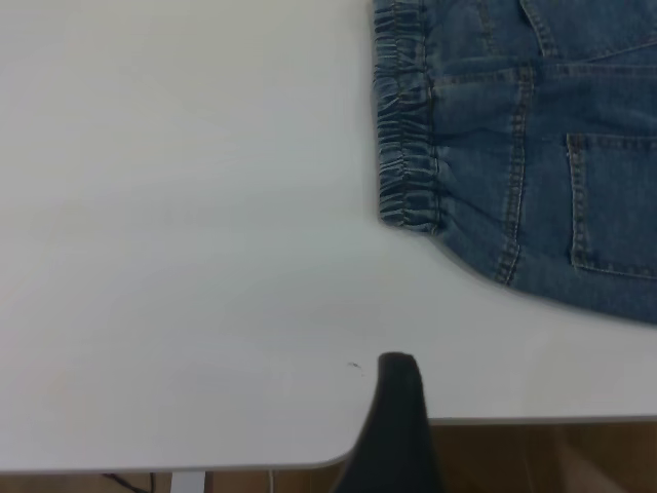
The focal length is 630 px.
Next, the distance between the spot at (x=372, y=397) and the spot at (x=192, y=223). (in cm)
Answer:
18.0 cm
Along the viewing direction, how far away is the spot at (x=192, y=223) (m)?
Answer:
0.454 m
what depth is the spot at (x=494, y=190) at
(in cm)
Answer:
43.9 cm
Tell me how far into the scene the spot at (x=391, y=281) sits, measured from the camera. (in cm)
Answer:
42.8 cm
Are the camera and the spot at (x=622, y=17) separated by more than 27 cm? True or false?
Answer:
True
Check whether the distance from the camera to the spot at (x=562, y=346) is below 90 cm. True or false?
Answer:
True
